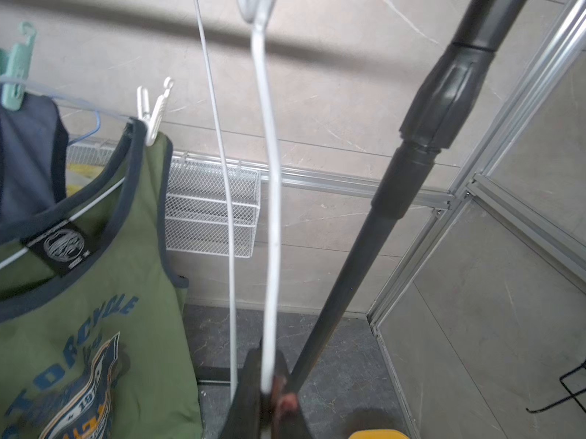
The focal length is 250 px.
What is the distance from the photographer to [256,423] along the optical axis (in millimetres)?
61

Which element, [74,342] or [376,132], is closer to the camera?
[74,342]

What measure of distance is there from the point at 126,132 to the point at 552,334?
655 millimetres

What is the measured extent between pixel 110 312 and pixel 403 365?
0.738 metres

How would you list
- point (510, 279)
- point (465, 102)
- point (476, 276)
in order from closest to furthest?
point (465, 102)
point (510, 279)
point (476, 276)

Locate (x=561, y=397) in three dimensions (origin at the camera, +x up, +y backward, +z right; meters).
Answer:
(-0.248, -0.409, 0.398)

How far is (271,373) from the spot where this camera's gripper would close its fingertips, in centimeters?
1.3

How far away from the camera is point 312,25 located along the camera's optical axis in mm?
384

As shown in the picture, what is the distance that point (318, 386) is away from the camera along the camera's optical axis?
2.029ft

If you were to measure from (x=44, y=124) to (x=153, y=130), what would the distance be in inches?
4.06

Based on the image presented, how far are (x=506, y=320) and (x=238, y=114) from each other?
0.603m

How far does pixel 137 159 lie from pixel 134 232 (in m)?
0.082

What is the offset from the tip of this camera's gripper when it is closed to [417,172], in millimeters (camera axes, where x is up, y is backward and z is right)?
(81, -81, 92)

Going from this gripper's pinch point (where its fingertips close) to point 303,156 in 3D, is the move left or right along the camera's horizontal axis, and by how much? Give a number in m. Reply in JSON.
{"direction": "right", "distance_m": 0.026}

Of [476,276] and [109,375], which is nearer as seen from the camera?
[109,375]

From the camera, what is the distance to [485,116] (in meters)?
0.505

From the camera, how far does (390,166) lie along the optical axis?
0.615 feet

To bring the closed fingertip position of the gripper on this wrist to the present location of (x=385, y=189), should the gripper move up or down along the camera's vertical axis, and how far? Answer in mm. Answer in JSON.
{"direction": "up", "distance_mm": 72}

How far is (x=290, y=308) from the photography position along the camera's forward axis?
0.763m

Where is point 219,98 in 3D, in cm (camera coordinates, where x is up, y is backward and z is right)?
(20.0, -42.5, -13.3)

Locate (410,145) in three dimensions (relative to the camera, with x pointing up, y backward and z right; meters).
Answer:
(0.046, -0.171, 0.076)

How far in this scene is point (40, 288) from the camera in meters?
0.184

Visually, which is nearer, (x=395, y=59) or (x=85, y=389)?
(x=85, y=389)

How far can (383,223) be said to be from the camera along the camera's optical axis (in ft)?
0.669

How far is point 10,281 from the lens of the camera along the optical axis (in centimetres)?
16.7

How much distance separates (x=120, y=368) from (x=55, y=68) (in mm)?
473

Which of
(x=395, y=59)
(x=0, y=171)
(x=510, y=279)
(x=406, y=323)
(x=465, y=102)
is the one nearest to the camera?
(x=465, y=102)
